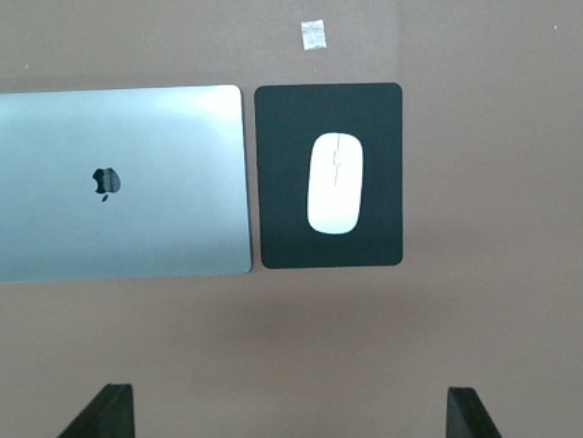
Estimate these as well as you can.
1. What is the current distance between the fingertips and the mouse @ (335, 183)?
around 0.439 metres
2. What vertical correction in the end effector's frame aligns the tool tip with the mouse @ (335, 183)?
0.041 metres up
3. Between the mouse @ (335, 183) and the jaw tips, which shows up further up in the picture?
the mouse @ (335, 183)
